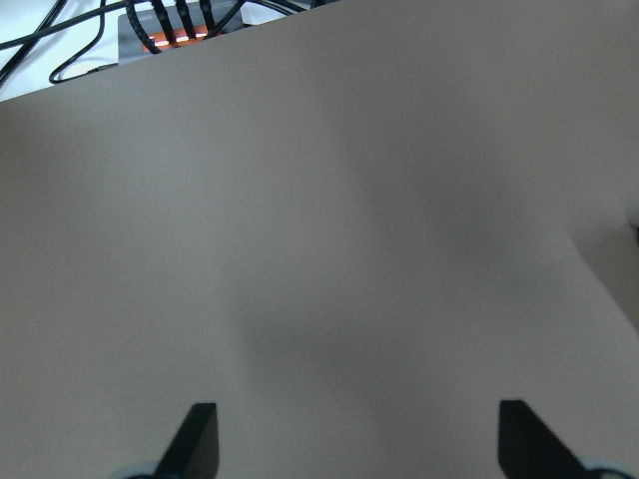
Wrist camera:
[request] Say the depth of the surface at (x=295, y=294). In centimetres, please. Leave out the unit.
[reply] 24.9
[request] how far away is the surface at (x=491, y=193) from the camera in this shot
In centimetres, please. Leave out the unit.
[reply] 26.5
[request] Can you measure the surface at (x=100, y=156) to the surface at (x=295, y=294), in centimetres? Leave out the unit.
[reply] 14.7
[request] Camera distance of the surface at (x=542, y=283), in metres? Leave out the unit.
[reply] 0.247
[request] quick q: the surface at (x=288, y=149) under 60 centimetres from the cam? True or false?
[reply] true
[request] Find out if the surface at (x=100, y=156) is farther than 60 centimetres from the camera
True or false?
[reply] false
